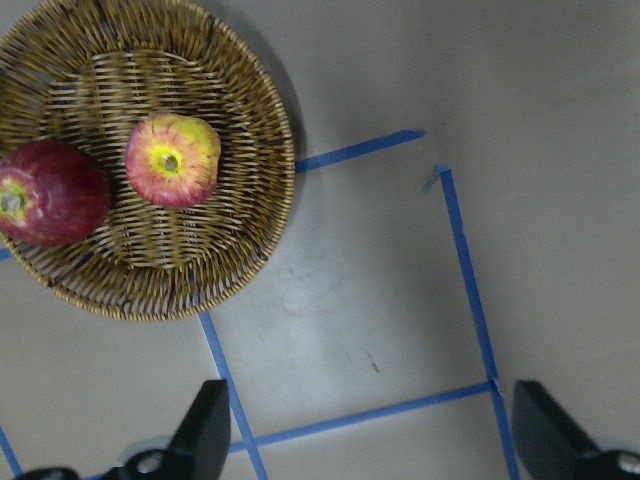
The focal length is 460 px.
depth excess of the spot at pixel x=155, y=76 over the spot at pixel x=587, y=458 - 0.262 m.
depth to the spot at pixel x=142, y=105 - 0.374 m.
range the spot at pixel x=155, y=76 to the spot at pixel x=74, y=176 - 0.103 m.
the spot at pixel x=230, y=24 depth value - 0.366 m.
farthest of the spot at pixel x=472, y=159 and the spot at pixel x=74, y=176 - The spot at pixel x=472, y=159.
